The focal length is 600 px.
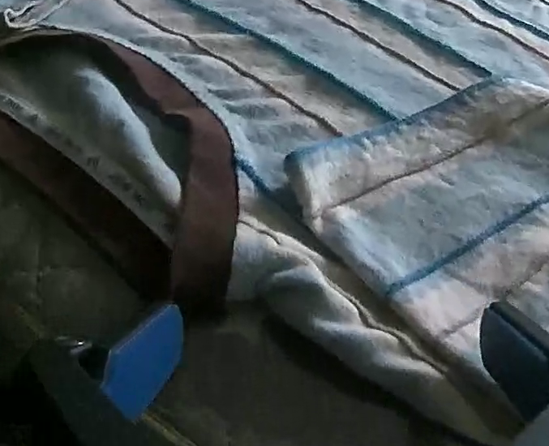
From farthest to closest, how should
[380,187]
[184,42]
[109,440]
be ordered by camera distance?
[184,42], [380,187], [109,440]

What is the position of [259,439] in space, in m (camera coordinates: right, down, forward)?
(-0.005, 0.061, 0.161)

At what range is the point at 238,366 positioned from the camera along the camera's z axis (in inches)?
6.84

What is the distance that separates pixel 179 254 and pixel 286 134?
0.250ft

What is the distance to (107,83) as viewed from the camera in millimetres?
227

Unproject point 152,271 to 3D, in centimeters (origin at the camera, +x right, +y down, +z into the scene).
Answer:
(-3.9, 1.6, 19.0)

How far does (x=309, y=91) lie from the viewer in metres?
0.250

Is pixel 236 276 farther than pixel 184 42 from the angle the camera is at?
No

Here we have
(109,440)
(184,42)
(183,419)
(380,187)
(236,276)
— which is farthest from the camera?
(184,42)

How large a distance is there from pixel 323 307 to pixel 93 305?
7.2 cm

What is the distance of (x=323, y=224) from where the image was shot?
0.203 metres

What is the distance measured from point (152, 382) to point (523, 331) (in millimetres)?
78

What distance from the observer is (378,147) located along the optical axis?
228mm

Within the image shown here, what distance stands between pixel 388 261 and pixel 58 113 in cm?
13.6

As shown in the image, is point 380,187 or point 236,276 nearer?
point 236,276

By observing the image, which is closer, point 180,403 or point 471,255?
point 180,403

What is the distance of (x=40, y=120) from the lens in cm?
22.0

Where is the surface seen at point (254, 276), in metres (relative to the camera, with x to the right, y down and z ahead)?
(-0.006, 0.016, 0.183)

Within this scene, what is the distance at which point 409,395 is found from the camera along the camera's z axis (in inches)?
6.60

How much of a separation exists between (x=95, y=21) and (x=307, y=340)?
0.178 m

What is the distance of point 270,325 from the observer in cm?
18.2

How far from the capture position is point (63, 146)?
21.2 cm

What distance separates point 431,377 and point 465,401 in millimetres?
14
